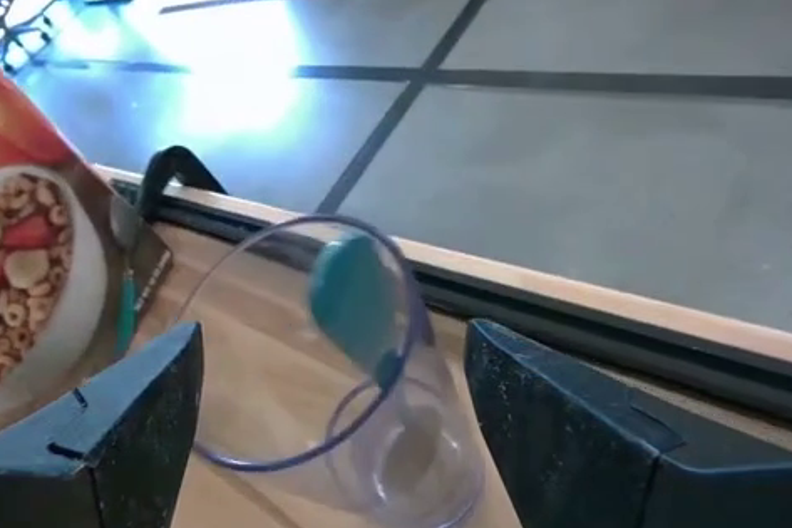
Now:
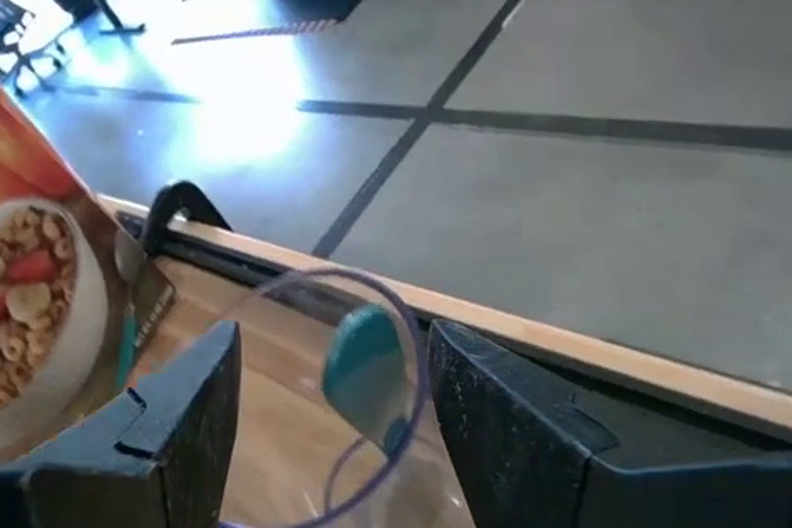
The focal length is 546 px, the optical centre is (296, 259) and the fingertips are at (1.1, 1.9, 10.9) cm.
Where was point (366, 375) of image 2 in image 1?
[355, 314]
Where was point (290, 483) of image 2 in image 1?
[290, 429]
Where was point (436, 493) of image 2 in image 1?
[433, 436]
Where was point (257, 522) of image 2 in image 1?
[249, 458]
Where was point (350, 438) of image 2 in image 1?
[350, 386]
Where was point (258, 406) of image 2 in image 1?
[260, 362]
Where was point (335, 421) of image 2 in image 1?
[336, 374]
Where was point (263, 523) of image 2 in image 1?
[255, 459]
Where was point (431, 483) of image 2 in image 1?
[429, 427]
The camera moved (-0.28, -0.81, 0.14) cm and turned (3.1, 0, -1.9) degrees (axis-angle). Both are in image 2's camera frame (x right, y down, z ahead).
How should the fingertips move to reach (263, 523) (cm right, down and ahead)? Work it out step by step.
Match in image 1: (255, 459)
Lens distortion: too large to triangulate
Depth: about 29.4 cm
Right of the camera = (x - centre x) * depth / focal length = (263 - 296) * 29.4 / 546 = -1.8 cm
Down from the camera = (y - centre y) * depth / focal length = (523 - 259) * 29.4 / 546 = 14.2 cm
From the fingertips = (right, down, depth) - fingertips = (-1.8, 14.2, 29.4) - (1.1, 1.9, 10.9) = (-2.9, 12.3, 18.5) cm
Between the fingers? no
